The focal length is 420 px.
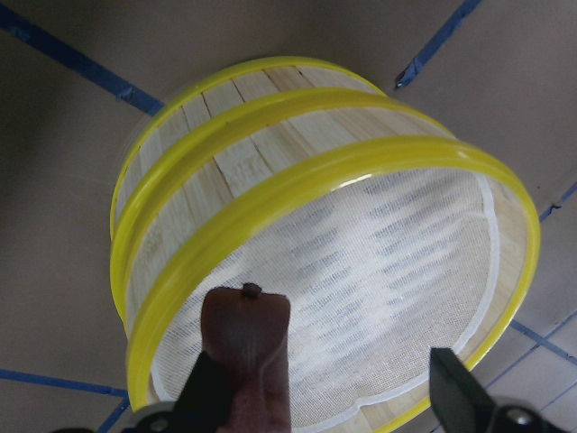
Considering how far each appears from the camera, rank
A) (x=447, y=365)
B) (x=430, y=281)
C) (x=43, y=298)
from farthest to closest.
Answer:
(x=43, y=298)
(x=430, y=281)
(x=447, y=365)

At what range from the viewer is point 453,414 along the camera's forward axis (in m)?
0.13

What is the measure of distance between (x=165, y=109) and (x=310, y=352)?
0.17 meters

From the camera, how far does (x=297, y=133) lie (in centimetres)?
17.1

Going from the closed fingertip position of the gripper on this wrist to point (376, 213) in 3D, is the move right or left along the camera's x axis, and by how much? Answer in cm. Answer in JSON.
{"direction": "right", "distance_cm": 3.1}

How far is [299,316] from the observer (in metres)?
0.24

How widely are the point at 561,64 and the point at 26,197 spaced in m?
0.38

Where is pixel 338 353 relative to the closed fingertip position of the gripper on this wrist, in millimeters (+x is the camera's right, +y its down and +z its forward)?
(19, 31, 113)

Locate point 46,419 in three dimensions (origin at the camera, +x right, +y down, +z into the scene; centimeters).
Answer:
(-20.8, 17.1, 35.4)

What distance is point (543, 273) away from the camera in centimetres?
47.0

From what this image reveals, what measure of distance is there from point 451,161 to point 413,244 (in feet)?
0.26

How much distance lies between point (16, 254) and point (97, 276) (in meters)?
0.05

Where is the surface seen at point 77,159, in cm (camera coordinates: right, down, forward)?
(-12.2, -3.4, 24.0)

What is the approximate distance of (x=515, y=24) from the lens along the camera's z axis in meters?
0.28

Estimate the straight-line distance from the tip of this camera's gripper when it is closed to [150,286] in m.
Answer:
0.07

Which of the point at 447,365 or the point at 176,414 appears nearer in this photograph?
the point at 176,414

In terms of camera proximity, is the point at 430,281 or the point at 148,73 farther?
the point at 430,281

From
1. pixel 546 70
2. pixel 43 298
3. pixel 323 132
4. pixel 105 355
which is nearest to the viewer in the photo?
pixel 323 132

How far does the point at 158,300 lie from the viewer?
153mm

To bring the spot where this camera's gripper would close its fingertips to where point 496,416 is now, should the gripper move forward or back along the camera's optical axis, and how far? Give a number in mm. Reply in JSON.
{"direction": "back", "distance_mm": 53}

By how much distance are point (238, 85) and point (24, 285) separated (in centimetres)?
19.5

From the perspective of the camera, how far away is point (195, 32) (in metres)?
0.22

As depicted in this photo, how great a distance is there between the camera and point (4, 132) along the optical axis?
0.22 metres

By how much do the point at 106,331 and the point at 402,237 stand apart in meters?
0.23

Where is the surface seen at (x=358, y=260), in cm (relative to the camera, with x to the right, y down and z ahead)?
(3.7, 2.3, 22.9)

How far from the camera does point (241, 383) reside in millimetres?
136

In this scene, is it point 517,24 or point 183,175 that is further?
point 517,24
